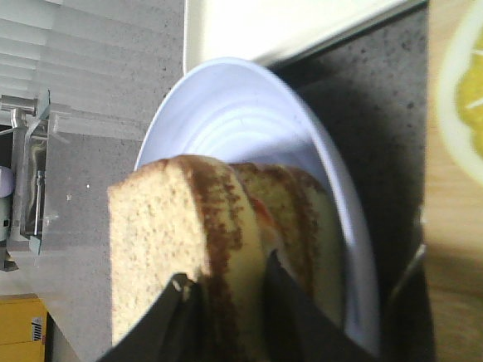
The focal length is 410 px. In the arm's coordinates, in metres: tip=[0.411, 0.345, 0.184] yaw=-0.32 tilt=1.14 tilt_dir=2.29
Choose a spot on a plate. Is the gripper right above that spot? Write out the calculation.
Plate: pixel (231, 112)
Where the gripper would land: (380, 285)
Offset right in the picture ≈ -0.068 m
Offset up in the picture ≈ 0.082 m
Picture right, in the arm's axes = (cos(yaw), sin(yaw)) = (cos(-0.32), sin(-0.32)) = (0.949, -0.315)
Picture up, in the arm's axes = (-sin(yaw), cos(yaw)) = (0.315, 0.949)
Move = offset right × picture right + offset up × picture up = -0.068 × (0.949, -0.315) + 0.082 × (0.315, 0.949) = (-0.039, 0.099) m
New position = tip + move = (0.411, 0.345) + (-0.039, 0.099) = (0.372, 0.444) m
Distance to move = √((-0.039)² + 0.099²) = 0.106 m
Lined up (within 0.02 m)? 0.106 ≥ 0.02, so no
